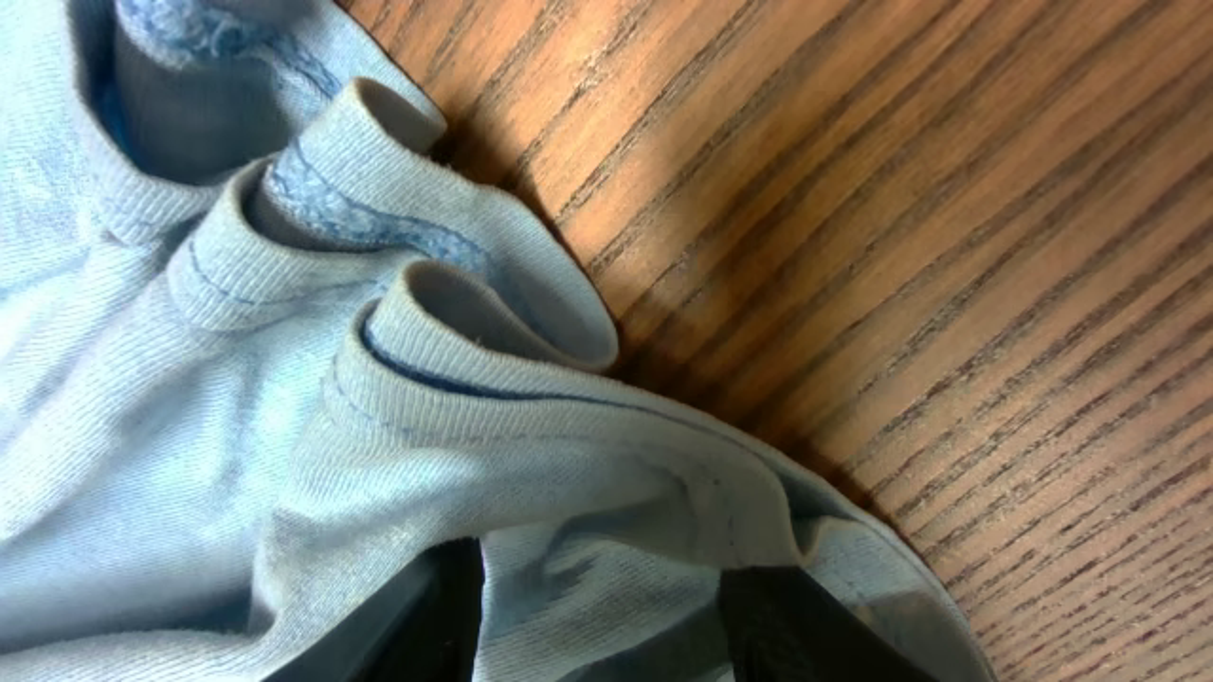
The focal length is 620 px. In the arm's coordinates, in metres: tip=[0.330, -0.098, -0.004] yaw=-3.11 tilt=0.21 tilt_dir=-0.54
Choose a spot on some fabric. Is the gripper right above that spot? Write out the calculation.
Fabric: at (309, 332)
Where the gripper would land: (599, 564)
Gap right in the picture ≈ -0.043 m
Gap up in the picture ≈ 0.035 m
Picture right, in the arm's axes = (cos(yaw), sin(yaw)) = (cos(-3.11), sin(-3.11)) = (-1.000, -0.032)
Picture up, in the arm's axes = (-sin(yaw), cos(yaw)) = (0.032, -1.000)
Move = gap right × picture right + gap up × picture up = -0.043 × (-1.000, -0.032) + 0.035 × (0.032, -1.000) = (0.044, -0.034) m
Goal = tip + move = (0.330, -0.098) + (0.044, -0.034) = (0.374, -0.132) m
Length of the move = √(0.044² + (-0.034)²) = 0.056 m
Lined up (within 0.02 m)? 0.056 ≥ 0.02, so no
